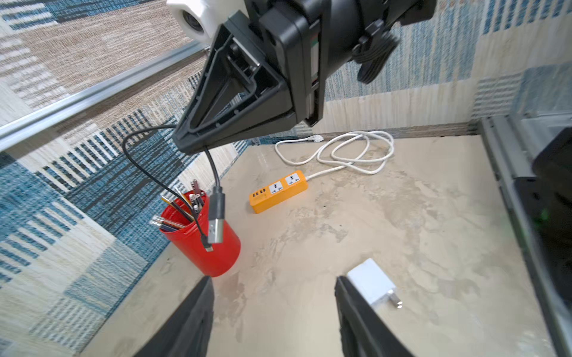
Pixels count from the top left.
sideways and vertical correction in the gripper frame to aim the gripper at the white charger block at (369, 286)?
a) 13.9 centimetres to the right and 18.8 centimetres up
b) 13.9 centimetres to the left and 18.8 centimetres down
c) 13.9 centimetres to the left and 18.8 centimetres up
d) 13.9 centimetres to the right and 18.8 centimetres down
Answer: d
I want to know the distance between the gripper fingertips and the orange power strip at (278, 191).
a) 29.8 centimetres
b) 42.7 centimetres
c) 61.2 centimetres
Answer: b
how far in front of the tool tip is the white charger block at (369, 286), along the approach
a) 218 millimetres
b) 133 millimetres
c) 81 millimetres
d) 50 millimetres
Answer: b
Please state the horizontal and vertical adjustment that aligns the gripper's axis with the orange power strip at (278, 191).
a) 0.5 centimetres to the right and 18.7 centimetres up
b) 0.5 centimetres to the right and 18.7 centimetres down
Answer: b
